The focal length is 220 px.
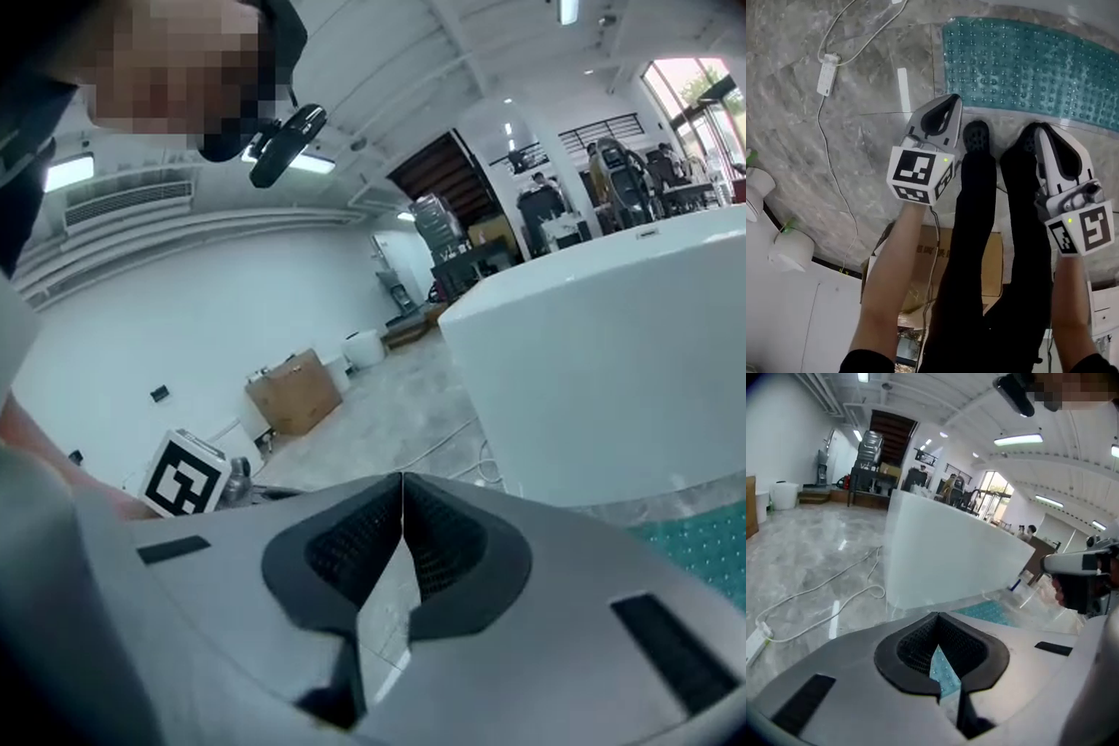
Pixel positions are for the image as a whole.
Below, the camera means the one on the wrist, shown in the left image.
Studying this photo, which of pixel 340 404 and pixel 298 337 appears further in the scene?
pixel 298 337

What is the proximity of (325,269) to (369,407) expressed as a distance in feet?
8.93

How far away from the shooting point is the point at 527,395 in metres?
0.34

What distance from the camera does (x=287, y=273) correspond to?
2987 millimetres

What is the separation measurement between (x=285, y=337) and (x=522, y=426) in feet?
9.67

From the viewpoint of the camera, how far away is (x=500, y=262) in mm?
2511

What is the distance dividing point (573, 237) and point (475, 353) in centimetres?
251.5

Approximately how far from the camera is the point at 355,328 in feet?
12.26

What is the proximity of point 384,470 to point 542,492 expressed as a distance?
69.0 centimetres

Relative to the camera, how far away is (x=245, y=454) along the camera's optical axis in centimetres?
168.6

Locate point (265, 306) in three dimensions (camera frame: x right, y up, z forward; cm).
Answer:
(-141.3, 84.7, 272.2)

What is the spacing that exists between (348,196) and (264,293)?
2.32 metres

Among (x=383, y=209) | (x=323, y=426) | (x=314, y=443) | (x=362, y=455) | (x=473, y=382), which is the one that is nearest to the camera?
(x=473, y=382)

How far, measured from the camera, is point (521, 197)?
2020 mm

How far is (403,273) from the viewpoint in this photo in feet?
16.42

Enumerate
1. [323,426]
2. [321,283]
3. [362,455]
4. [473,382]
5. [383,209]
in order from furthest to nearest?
[383,209]
[321,283]
[323,426]
[362,455]
[473,382]

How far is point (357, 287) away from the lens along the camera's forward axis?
390.3 cm

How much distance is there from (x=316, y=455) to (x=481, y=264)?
2.93m

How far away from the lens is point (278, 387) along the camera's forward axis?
1.91 metres

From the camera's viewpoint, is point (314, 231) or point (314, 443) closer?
point (314, 443)

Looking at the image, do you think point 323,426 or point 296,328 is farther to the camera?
point 296,328

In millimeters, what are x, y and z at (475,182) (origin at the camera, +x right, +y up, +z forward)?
(1697, 3386, 2838)

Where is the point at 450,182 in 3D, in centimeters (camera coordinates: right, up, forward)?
(122.0, 326.4, 285.5)
